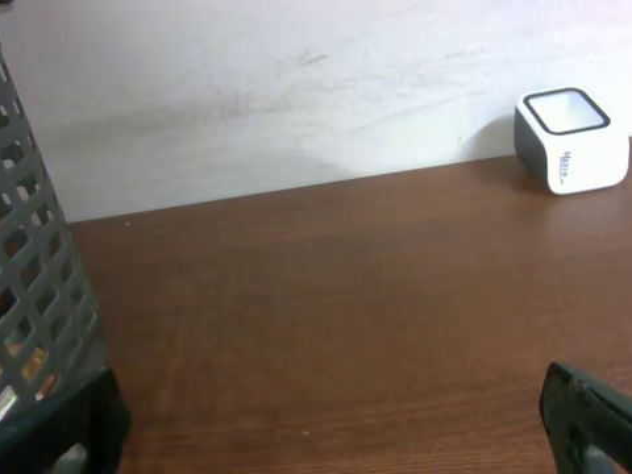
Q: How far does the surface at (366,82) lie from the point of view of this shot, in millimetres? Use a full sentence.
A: Looking through the camera, the surface at (366,82) is about 560mm away.
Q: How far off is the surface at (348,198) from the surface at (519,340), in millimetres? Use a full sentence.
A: The surface at (348,198) lies at a distance from the surface at (519,340) of about 313mm.
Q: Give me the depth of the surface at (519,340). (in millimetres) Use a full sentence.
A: The distance from the camera to the surface at (519,340) is 311mm.
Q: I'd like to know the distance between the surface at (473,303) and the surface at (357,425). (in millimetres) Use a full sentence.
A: The distance from the surface at (473,303) to the surface at (357,425) is 148mm.
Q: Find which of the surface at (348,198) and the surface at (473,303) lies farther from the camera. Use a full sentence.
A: Out of the surface at (348,198) and the surface at (473,303), the one further from the camera is the surface at (348,198).
